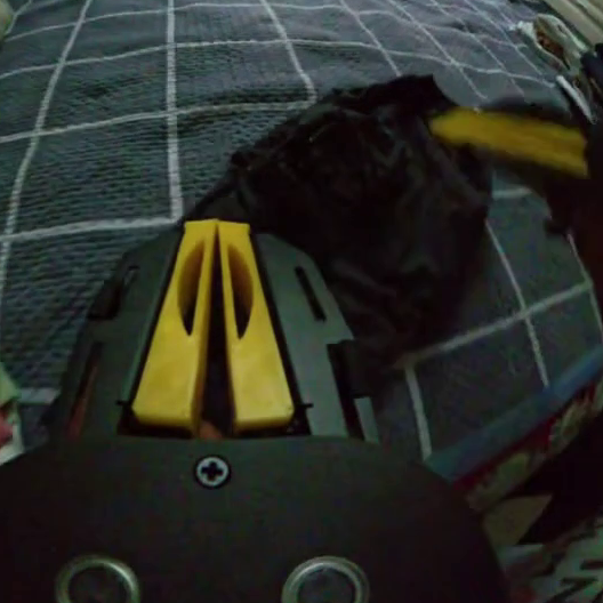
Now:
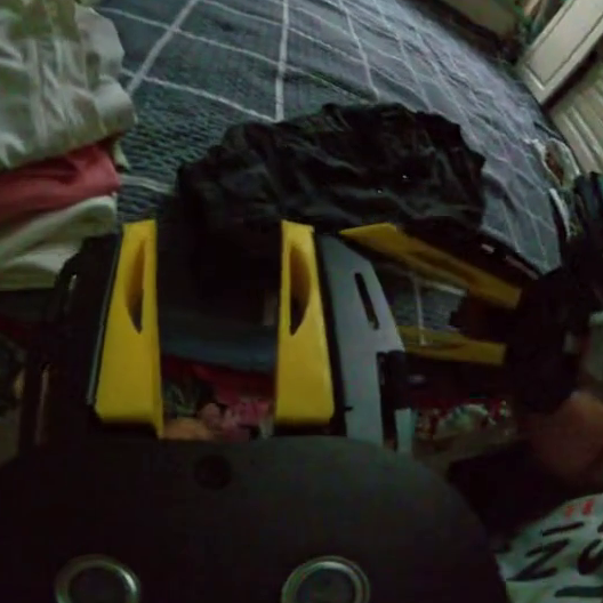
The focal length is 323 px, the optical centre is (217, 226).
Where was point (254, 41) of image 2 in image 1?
[132, 94]
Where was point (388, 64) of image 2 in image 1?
[318, 22]
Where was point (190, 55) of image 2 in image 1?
[56, 169]
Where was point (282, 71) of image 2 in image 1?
[173, 123]
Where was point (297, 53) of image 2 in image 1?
[190, 80]
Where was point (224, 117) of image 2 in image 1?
[104, 253]
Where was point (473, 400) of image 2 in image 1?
[508, 458]
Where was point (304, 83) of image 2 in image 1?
[206, 127]
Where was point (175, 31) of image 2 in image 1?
[39, 135]
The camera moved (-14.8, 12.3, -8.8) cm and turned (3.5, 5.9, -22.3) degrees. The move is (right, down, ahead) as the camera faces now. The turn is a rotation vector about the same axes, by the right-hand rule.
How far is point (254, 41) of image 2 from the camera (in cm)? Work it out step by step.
In image 1: (132, 94)
Lens distortion: too large to triangulate
Depth ≈ 50.1 cm
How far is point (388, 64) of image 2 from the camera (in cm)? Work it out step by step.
In image 1: (318, 22)
Lens distortion: too large to triangulate
Depth ≈ 65.0 cm
